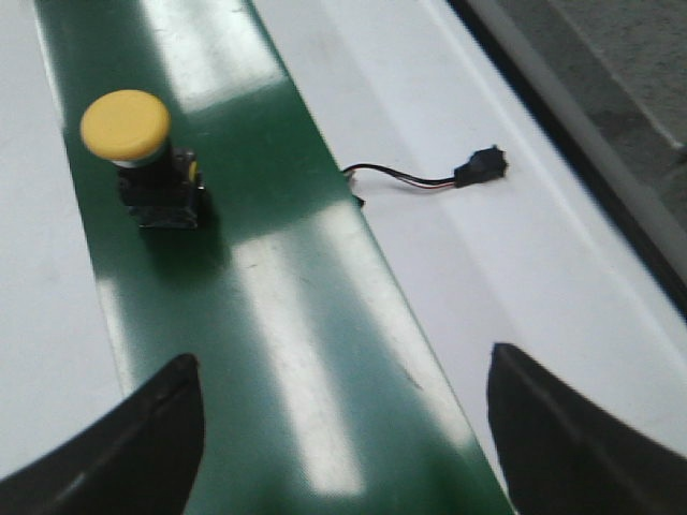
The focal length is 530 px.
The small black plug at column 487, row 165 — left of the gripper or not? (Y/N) N
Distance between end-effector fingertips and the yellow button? 15.4 cm
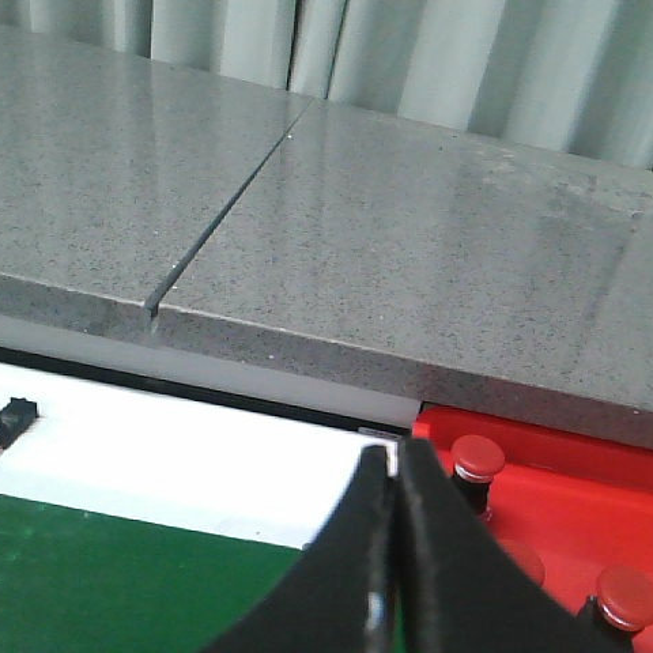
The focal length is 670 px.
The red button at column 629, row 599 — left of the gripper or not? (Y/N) N
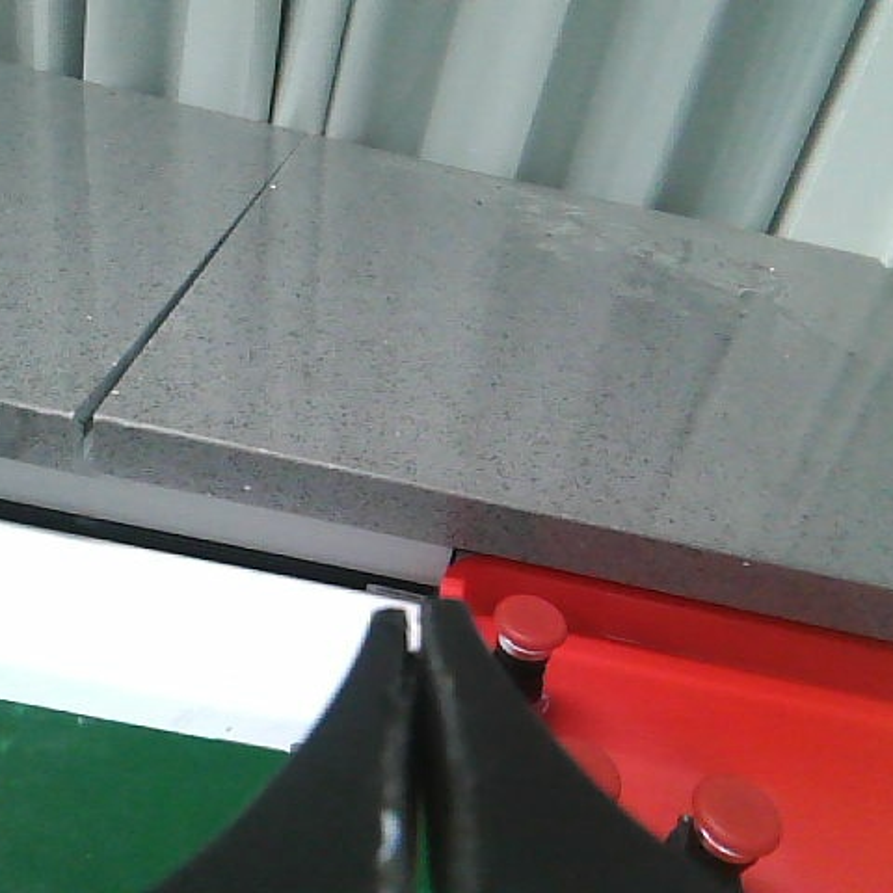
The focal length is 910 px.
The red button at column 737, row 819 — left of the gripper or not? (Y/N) N
